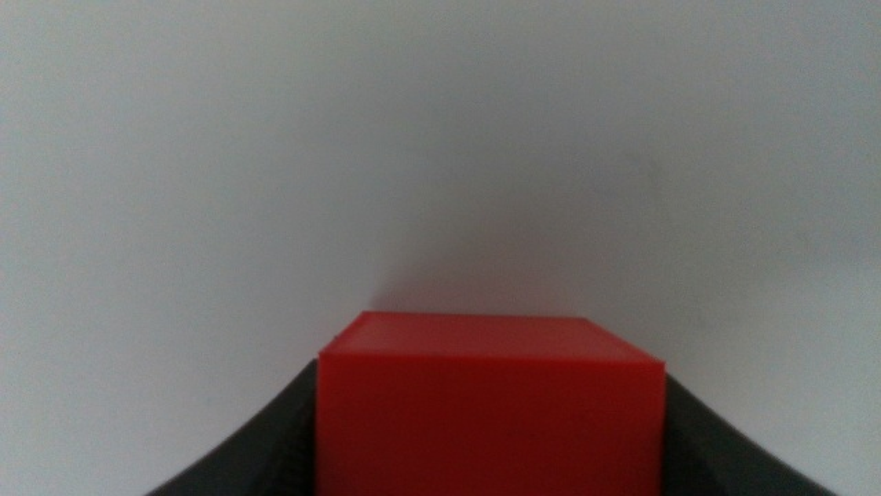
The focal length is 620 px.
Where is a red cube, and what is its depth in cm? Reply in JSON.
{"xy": [478, 405], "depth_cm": 8.8}
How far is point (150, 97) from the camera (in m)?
0.130
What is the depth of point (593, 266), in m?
0.133
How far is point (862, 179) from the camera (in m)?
0.133
